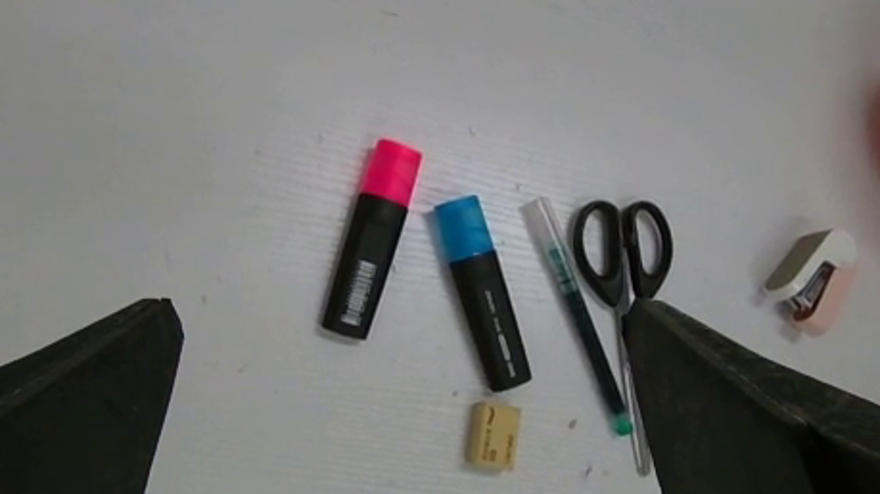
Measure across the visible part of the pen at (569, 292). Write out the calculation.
True span ≈ 14.0 cm
Opposite edges: (533, 202), (626, 435)
Span in the image = √((626 - 533)² + (435 - 202)²) = 251 px
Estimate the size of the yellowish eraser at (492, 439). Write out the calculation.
True span ≈ 3.2 cm
Opposite edges: (489, 467), (497, 404)
Span in the image = √((497 - 489)² + (467 - 404)²) = 64 px
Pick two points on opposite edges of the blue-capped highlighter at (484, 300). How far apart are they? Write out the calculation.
True span ≈ 10.2 cm
Opposite edges: (454, 202), (511, 386)
Span in the image = √((511 - 454)² + (386 - 202)²) = 193 px
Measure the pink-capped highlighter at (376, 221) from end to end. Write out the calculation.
True span ≈ 10.3 cm
Opposite edges: (340, 334), (401, 145)
Span in the image = √((401 - 340)² + (334 - 145)²) = 199 px
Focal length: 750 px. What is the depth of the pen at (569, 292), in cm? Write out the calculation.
Distance = focal length × true span / span in the image = 750 × 14.0 / 251 = 41.8 cm
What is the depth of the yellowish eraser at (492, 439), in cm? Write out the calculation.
Distance = focal length × true span / span in the image = 750 × 3.2 / 64 = 37.5 cm
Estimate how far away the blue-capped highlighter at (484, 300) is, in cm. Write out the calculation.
Distance = focal length × true span / span in the image = 750 × 10.2 / 193 = 39.6 cm
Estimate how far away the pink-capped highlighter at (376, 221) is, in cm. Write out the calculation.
Distance = focal length × true span / span in the image = 750 × 10.3 / 199 = 38.8 cm
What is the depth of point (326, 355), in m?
0.377
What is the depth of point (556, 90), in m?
0.452
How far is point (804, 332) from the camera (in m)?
0.465
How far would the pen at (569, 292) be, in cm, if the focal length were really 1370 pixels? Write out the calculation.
Distance = focal length × true span / span in the image = 1370 × 14.0 / 251 = 76.4 cm
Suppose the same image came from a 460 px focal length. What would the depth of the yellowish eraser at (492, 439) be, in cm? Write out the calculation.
Distance = focal length × true span / span in the image = 460 × 3.2 / 64 = 23.0 cm
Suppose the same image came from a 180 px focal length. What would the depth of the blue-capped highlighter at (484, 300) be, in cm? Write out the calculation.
Distance = focal length × true span / span in the image = 180 × 10.2 / 193 = 9.5 cm
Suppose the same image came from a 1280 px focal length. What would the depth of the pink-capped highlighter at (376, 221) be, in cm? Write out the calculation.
Distance = focal length × true span / span in the image = 1280 × 10.3 / 199 = 66.3 cm
